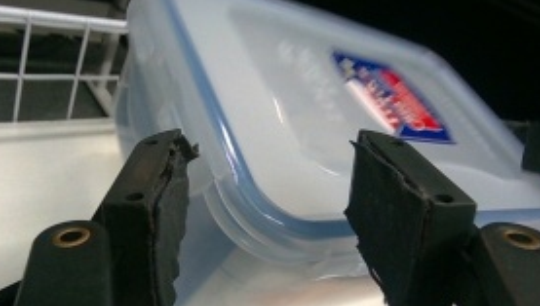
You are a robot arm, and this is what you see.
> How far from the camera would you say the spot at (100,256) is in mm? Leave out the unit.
65
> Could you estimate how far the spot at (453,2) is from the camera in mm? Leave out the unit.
1088
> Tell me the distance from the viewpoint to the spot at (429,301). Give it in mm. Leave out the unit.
84
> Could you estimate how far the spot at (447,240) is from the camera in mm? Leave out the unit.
80
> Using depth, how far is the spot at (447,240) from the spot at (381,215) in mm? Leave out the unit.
20
